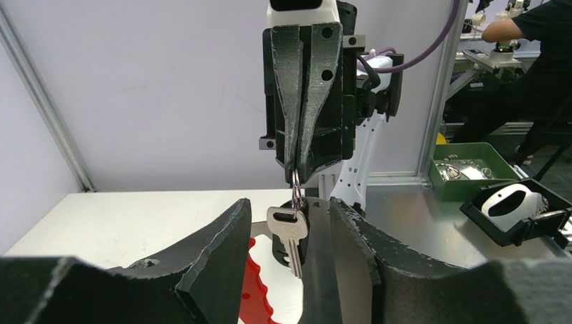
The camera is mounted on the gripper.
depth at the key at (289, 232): 168mm
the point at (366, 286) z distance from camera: 75mm
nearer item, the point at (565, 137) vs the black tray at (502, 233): the black tray at (502, 233)
